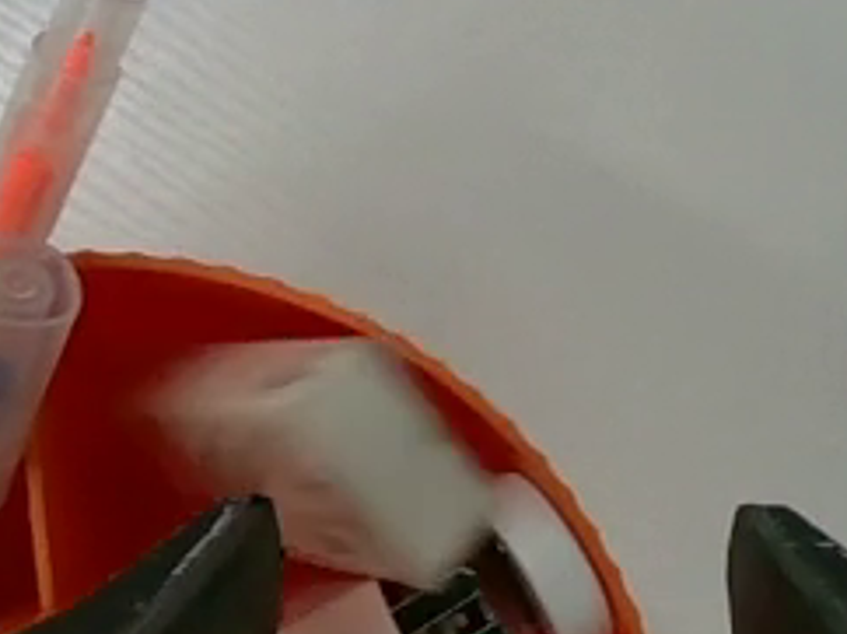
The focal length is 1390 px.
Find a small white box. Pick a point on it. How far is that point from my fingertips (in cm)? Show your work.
Where the fingertips would meet: at (495, 531), depth ≈ 14.9 cm
Small white box: at (323, 429), depth ≈ 16.9 cm
Forward = object depth − fingertip depth = 16.9 − 14.9 = 2.0 cm
Right of the fingertips ≈ -2.1 cm
Down from the fingertips ≈ -1.0 cm
Distance = √(forward² + right² + down²) = √(2.0² + (-2.1)² + (-1.0)²) = 3.1 cm
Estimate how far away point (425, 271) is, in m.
0.269
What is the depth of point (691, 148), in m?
0.277
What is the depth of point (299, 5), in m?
0.269
